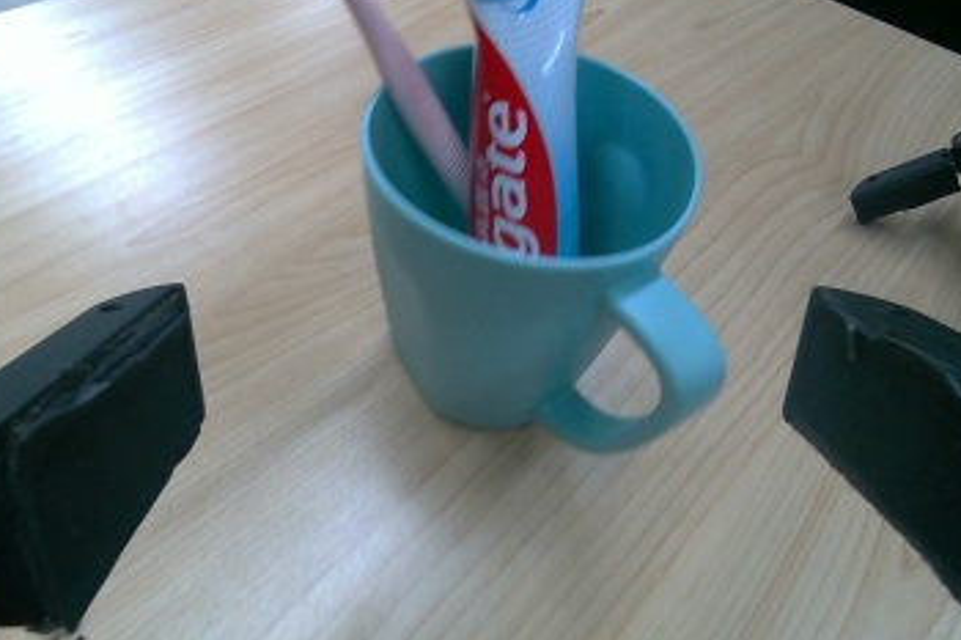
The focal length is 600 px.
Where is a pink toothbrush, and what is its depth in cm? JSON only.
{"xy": [404, 81], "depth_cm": 15.2}
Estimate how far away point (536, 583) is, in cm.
18.5
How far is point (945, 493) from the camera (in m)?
0.067
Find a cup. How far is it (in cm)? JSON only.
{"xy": [506, 320], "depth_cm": 14.4}
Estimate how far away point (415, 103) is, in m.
0.156
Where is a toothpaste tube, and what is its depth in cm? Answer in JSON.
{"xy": [525, 15], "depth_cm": 13.4}
